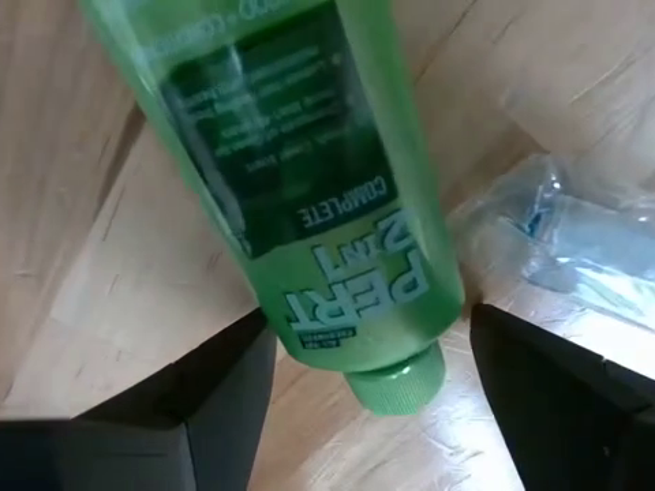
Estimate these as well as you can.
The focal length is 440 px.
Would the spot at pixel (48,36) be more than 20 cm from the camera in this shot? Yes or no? no
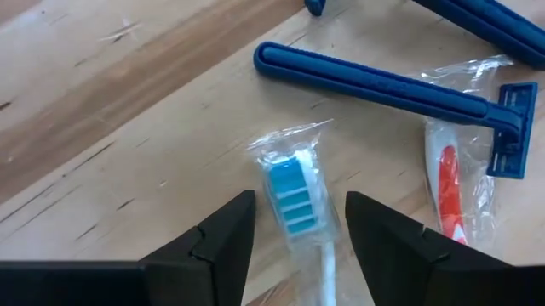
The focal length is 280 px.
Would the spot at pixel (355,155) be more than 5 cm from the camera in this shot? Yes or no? yes
